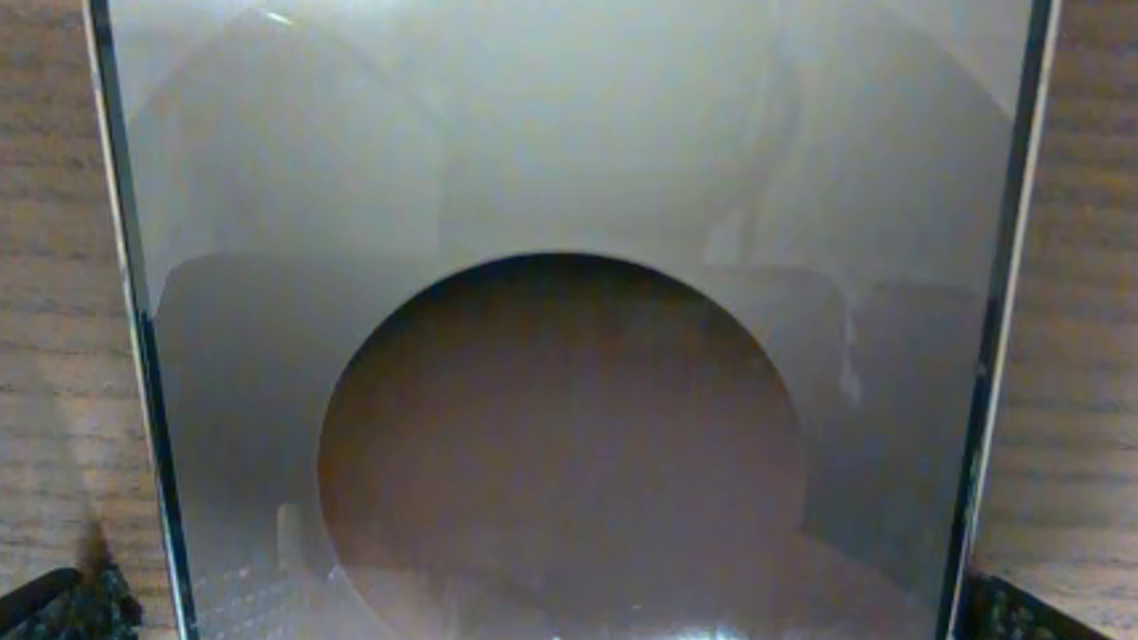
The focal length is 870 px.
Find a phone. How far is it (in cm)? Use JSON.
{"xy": [571, 153], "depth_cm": 7.2}
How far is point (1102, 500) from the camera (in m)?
0.092
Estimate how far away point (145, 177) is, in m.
0.073
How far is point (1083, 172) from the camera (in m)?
0.082
